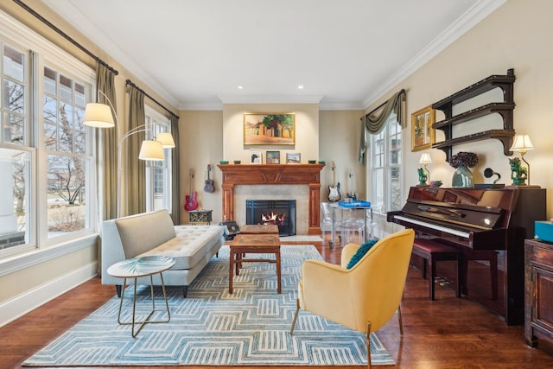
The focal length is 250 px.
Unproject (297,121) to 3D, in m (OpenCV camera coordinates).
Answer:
(0.49, -1.45, 5.83)

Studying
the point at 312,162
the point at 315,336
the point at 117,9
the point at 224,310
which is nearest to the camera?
the point at 315,336

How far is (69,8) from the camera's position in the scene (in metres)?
2.72

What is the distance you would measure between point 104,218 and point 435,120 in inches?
184

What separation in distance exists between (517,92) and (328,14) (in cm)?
204

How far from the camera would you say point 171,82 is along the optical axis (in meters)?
4.94

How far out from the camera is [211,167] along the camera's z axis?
631 centimetres

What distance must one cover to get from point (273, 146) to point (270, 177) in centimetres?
73

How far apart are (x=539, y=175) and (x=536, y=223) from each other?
0.72 meters

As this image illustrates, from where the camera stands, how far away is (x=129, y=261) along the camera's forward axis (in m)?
2.22

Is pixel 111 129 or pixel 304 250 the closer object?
pixel 111 129

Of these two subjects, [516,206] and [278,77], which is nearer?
[516,206]

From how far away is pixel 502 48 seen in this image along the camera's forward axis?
99.2 inches

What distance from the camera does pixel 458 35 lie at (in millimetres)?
3094

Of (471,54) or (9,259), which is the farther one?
(471,54)

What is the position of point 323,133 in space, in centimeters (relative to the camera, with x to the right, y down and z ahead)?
(117, -127, 632)

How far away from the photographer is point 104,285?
2.97 m

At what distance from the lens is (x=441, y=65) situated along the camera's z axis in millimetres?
3430

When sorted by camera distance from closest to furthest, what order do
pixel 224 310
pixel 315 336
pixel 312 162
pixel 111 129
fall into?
pixel 315 336
pixel 224 310
pixel 111 129
pixel 312 162

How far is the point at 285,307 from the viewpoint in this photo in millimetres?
2395

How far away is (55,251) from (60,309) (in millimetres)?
613

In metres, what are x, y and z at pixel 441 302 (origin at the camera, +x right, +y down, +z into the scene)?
(1.64, 1.17, 2.54)

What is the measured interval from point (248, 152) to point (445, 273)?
4290 mm
